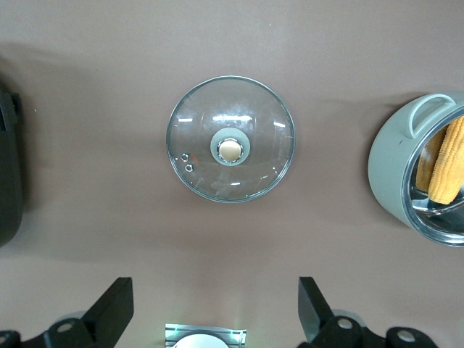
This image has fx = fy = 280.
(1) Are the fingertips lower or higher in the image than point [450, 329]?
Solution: In the image, the fingertips appear higher than point [450, 329].
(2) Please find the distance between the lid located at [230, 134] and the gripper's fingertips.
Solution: The gap from the gripper tips to the lid located at [230, 134] is around 35.2cm.
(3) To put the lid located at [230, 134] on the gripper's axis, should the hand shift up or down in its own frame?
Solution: To aim directly at the lid located at [230, 134], the end effector must shift, in its own frame, up.
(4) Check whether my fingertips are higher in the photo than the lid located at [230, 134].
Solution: No.
